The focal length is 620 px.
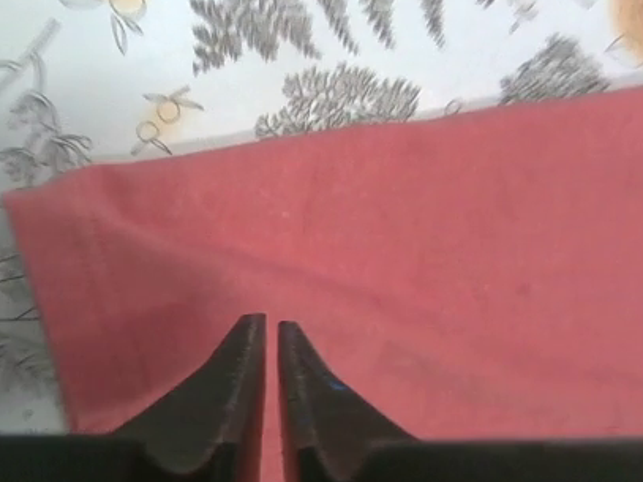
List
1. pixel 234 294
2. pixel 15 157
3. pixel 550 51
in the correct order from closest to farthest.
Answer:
pixel 15 157 → pixel 234 294 → pixel 550 51

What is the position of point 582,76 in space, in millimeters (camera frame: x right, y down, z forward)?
(93, -59, 230)

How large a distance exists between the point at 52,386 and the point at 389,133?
13.6cm

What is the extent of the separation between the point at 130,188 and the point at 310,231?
59 millimetres

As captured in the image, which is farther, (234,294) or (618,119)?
(618,119)

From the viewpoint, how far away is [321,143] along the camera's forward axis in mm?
202

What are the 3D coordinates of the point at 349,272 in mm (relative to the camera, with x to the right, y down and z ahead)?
(9, 11, 211)

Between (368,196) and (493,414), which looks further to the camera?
(493,414)

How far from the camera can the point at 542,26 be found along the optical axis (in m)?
0.223

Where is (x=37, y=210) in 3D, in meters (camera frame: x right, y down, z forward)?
(-0.084, -0.009, 0.177)

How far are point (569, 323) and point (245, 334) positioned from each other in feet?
0.516

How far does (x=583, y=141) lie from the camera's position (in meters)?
0.229

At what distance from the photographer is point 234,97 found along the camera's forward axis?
19.4 centimetres

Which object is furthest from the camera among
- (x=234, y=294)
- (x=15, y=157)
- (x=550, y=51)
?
(x=550, y=51)

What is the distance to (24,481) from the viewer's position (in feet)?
0.101

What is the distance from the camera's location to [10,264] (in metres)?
0.181

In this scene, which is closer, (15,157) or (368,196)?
(15,157)

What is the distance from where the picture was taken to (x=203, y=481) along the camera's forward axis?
2.45 inches

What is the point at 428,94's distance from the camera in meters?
0.213

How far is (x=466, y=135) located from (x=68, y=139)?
5.16 inches

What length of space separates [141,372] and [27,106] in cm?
8.9

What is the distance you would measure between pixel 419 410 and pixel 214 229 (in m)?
0.098

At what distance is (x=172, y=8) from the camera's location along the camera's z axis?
0.186 metres
